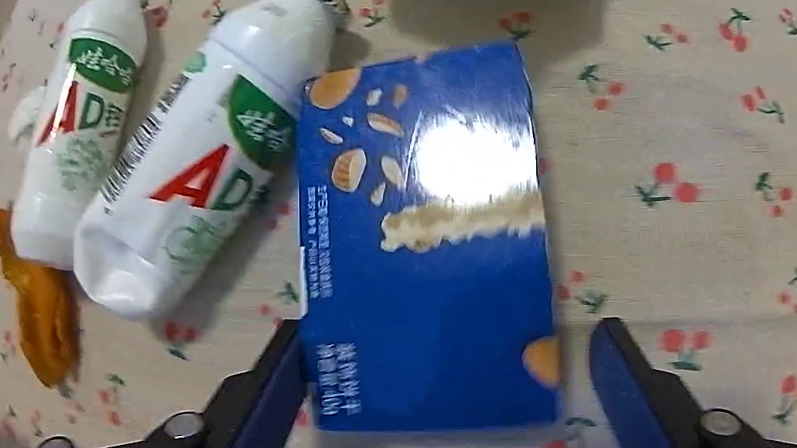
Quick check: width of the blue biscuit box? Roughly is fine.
6 centimeters.
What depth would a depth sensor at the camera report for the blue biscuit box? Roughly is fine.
11 centimeters.
